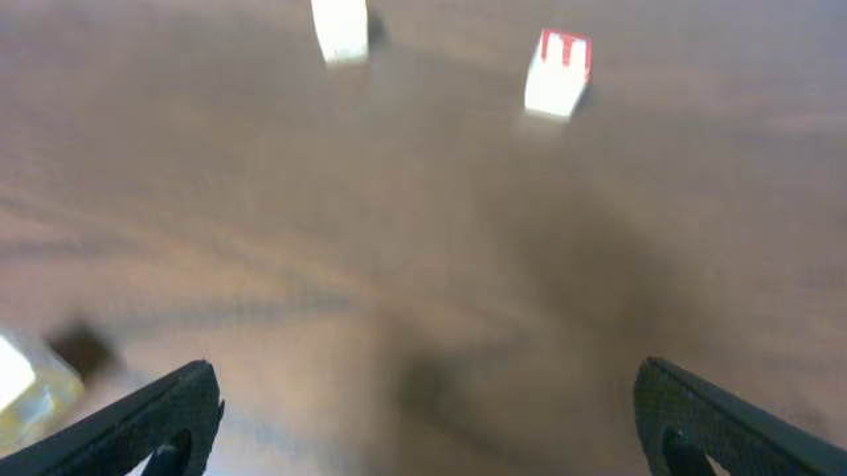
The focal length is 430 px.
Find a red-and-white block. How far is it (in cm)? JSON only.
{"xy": [560, 68], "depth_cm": 24.3}
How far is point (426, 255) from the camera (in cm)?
21.5
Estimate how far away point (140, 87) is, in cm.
25.5
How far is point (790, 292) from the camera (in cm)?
22.0
